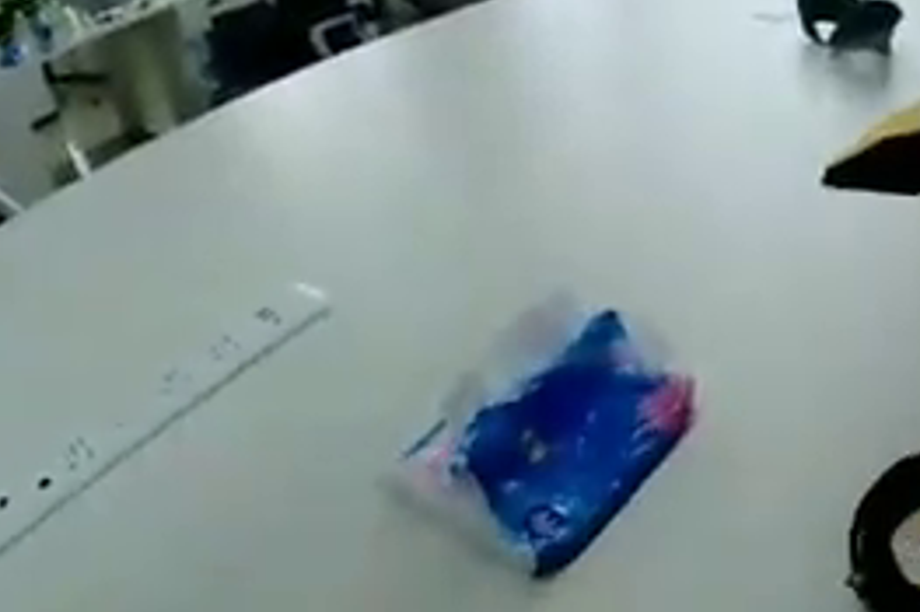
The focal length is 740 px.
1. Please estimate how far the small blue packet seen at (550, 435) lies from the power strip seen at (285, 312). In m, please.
0.247
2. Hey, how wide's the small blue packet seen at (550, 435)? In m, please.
0.089
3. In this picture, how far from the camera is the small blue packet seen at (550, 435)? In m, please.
0.356
